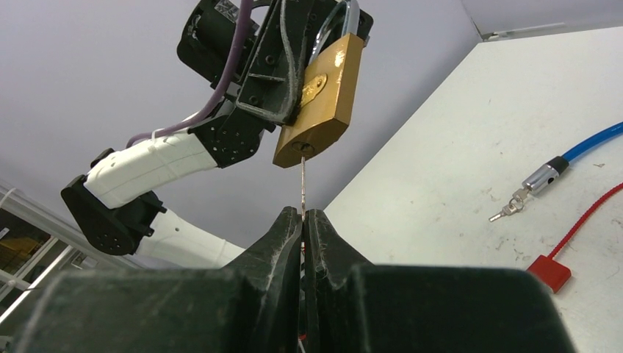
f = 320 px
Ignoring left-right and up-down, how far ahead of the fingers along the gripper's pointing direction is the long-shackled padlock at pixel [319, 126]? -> approx. 0.028 m
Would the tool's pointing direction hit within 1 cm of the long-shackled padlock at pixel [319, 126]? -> no
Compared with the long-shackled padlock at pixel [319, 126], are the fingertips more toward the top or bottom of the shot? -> bottom
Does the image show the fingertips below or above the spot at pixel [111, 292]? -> above
